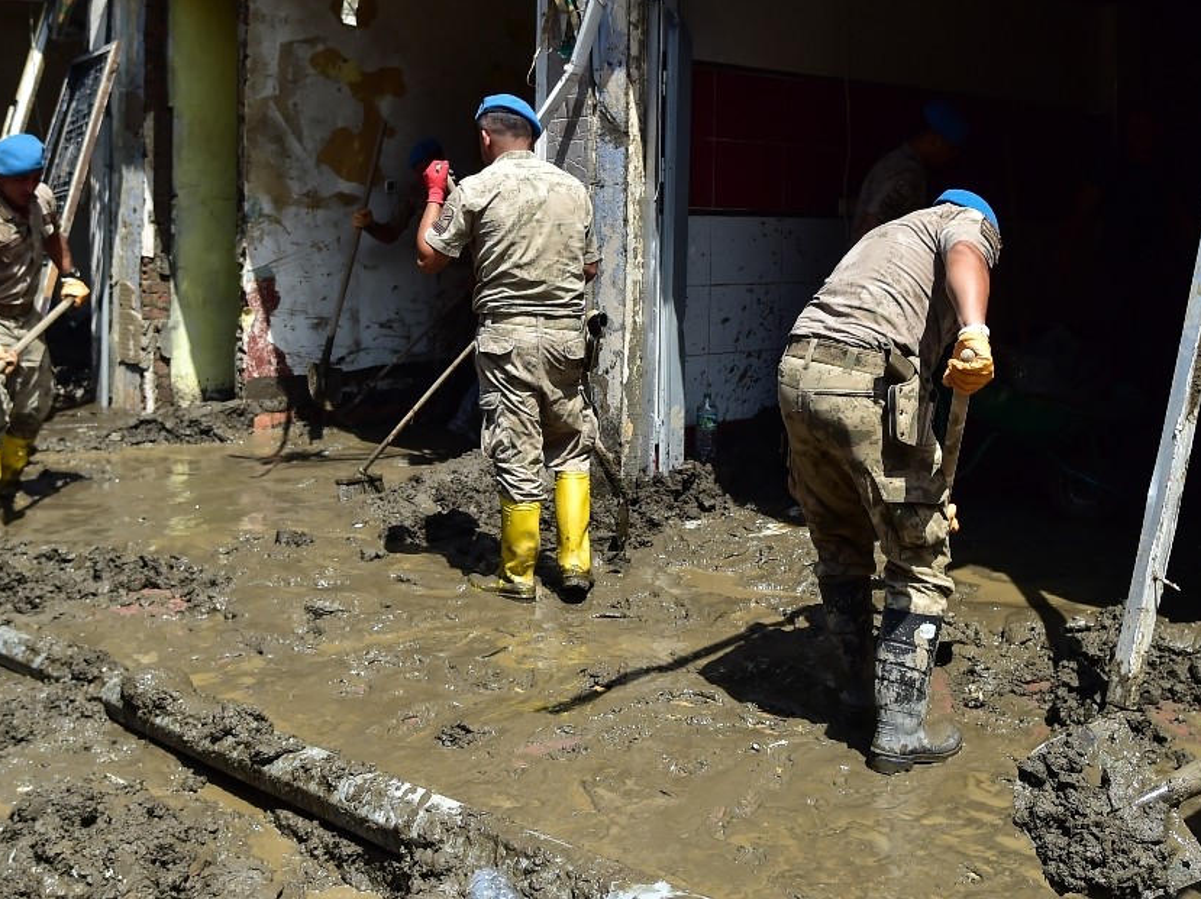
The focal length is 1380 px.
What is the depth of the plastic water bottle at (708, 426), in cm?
711.3
